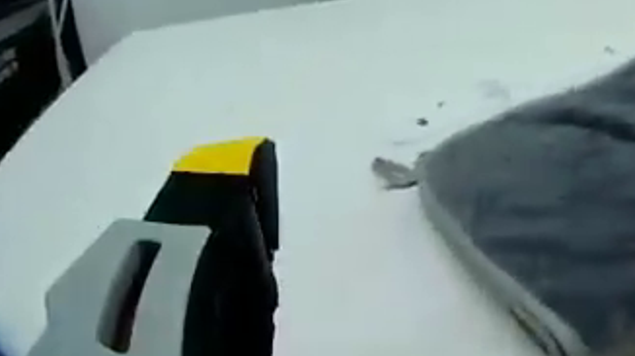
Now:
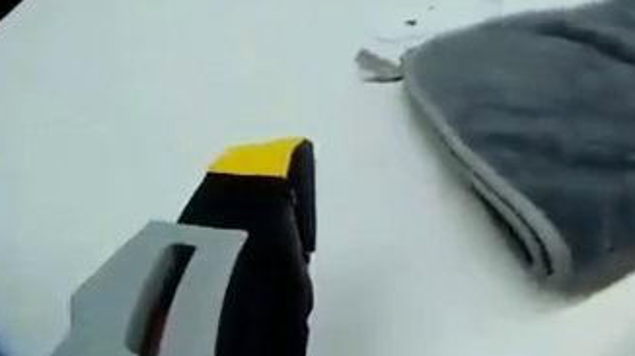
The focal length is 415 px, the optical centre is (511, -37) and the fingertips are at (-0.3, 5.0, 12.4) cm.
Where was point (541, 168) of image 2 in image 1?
[551, 268]
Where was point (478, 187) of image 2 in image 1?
[494, 292]
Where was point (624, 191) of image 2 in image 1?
[628, 286]
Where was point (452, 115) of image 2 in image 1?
[466, 222]
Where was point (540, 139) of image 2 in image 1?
[548, 239]
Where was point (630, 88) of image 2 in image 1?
[633, 172]
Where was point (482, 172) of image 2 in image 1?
[496, 277]
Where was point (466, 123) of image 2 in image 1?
[478, 229]
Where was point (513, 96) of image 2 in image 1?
[520, 196]
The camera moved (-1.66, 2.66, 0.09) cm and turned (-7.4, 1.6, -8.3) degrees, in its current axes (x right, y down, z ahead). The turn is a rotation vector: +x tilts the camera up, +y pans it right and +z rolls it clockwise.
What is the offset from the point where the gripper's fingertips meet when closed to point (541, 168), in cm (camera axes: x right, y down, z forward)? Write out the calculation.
Match in image 1: (551, 268)
Lens distortion: too large to triangulate
Depth ≈ 14.7 cm
Right of the camera ≈ 1.2 cm
Down from the camera ≈ 8.0 cm
Offset = (right, down, depth) - fingertips = (1.2, 8.0, 14.7) - (-0.3, 5.0, 12.4) = (1.5, 3.0, 2.3) cm
Is that point where the fingertips would close? no
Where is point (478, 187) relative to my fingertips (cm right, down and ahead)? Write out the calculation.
Match in image 1: (494, 292)
Lens distortion: too large to triangulate
Depth ≈ 14.8 cm
Right of the camera ≈ -1.3 cm
Down from the camera ≈ 9.0 cm
Offset = (right, down, depth) - fingertips = (-1.3, 9.0, 14.8) - (-0.3, 5.0, 12.4) = (-1.0, 4.0, 2.4) cm
Is that point where the fingertips would close? no
